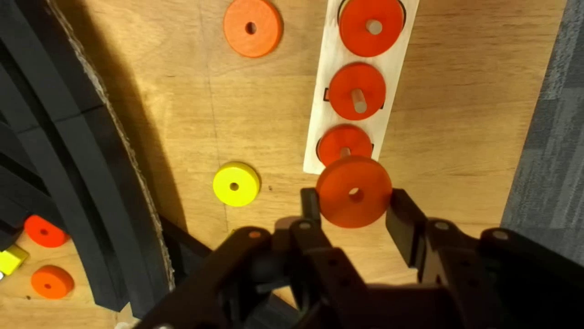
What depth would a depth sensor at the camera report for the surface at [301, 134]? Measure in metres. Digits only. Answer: 0.258
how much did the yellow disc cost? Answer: can't tell from the photo
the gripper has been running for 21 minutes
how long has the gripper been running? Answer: it's been running for 21 minutes.
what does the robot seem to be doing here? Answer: it seems to be putting round pieces with holes onto a pegged board.
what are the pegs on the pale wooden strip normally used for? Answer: they hold pieces with holes in place when you slide them on.
